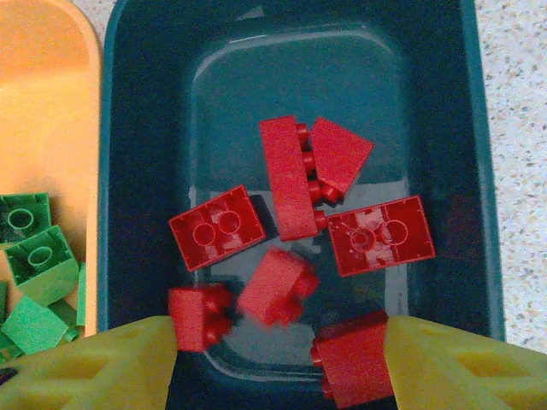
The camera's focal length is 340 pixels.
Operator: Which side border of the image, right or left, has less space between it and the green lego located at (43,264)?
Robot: Left.
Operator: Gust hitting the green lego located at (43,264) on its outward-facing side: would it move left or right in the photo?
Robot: Right.
